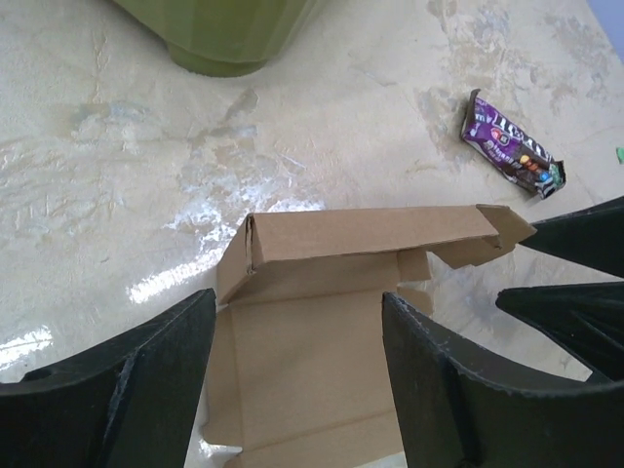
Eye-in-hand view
Query: Would the small purple packet located at (519, 156) remain out ahead of the end effector after it moves 8 cm forward?
A) Yes B) No
Result: A)
Query: I'd like the distance from the camera to the thin cardboard located at (299, 394).
A) 49.0 cm B) 105.0 cm C) 22.9 cm
Result: C)
Query: In this picture, the small purple packet located at (519, 156) is left of the gripper or right?
A) left B) right
Result: B)
